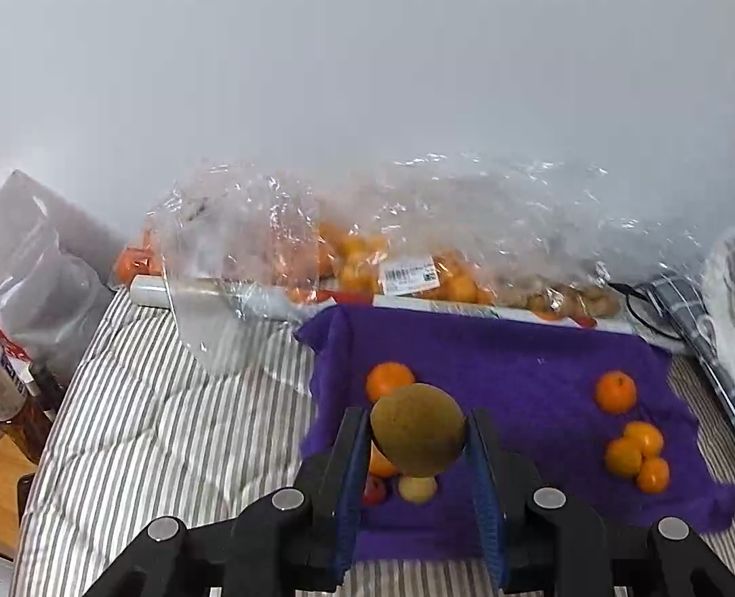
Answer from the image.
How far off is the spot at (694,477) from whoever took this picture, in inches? About 10.0 inches.
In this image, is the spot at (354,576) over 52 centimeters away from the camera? No
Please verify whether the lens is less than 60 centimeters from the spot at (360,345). Yes
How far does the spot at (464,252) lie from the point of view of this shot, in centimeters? Approximately 42.9 centimeters.
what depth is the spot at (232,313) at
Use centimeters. Estimated at 37.5 centimeters.
